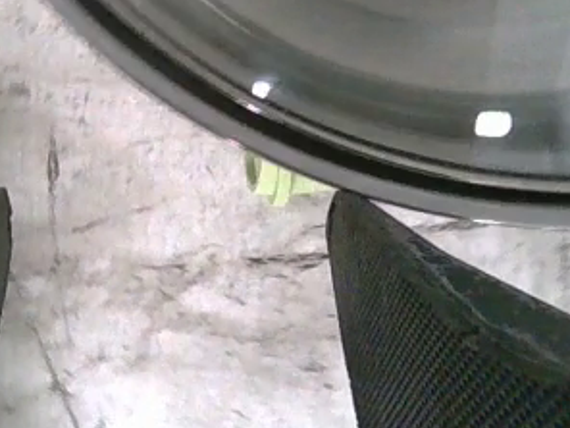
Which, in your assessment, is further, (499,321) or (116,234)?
(116,234)

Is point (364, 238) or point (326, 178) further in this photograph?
point (326, 178)

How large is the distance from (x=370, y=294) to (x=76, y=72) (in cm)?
14.0

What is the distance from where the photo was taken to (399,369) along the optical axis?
0.109 meters

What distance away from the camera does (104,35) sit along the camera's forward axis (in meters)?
0.145

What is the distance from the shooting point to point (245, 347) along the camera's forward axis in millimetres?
237

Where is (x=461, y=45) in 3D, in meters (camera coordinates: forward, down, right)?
(0.218, -0.048, 0.049)

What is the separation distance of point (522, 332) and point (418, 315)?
0.016 metres

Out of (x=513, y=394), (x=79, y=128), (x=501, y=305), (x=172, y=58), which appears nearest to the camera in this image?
(x=513, y=394)

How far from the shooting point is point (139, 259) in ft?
0.768

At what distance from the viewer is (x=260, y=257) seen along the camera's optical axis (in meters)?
0.233

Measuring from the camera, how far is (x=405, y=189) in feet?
0.501

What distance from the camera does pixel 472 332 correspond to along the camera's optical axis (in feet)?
0.283

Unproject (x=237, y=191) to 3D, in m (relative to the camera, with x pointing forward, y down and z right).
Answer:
(0.230, -0.007, -0.015)

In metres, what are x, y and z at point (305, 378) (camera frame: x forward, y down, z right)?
(0.238, 0.049, 0.005)

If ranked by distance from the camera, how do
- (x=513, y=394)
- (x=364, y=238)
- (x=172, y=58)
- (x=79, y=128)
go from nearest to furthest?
(x=513, y=394) → (x=364, y=238) → (x=172, y=58) → (x=79, y=128)

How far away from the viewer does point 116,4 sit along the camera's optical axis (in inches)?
5.86

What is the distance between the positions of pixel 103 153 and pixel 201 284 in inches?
1.98

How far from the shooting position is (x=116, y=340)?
0.238m

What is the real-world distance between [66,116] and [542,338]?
0.177 meters

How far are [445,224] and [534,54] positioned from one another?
0.054 m

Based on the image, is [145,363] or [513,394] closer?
[513,394]
